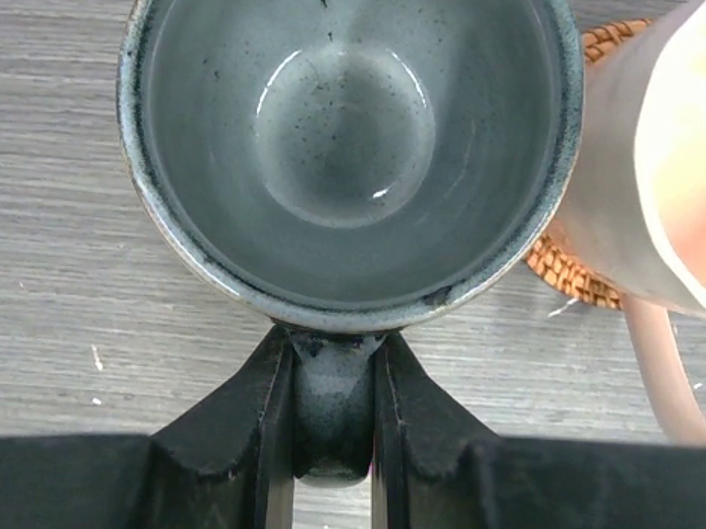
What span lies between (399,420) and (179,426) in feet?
0.103

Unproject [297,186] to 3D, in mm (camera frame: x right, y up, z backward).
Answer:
(-13, 19, -142)

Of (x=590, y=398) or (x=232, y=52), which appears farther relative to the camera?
(x=590, y=398)

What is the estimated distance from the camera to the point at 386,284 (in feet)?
0.420

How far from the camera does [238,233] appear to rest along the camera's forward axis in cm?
12.9

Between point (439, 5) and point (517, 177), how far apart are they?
0.040m

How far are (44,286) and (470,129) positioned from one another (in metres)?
0.176

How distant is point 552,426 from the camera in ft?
0.768

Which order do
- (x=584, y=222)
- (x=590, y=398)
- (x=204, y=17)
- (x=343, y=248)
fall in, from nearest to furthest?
(x=204, y=17)
(x=343, y=248)
(x=584, y=222)
(x=590, y=398)

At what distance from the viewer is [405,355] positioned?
11.9cm

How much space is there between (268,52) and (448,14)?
0.040 m

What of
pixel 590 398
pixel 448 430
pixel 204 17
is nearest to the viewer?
pixel 448 430

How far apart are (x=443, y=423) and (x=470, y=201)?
0.057 metres

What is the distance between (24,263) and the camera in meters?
0.223

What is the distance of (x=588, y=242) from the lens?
17.0 cm

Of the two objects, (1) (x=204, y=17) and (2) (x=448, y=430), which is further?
(1) (x=204, y=17)

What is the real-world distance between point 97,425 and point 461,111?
0.186 metres

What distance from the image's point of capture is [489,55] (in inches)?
4.78

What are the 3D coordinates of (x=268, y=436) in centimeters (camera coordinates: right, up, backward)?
(-1.1, -2.3, -7.9)

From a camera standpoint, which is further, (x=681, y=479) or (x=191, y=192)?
(x=191, y=192)

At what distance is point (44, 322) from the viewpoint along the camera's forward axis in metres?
0.225

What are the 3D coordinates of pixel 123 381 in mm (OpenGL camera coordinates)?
(-90, -46, -228)

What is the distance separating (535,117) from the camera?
111 mm
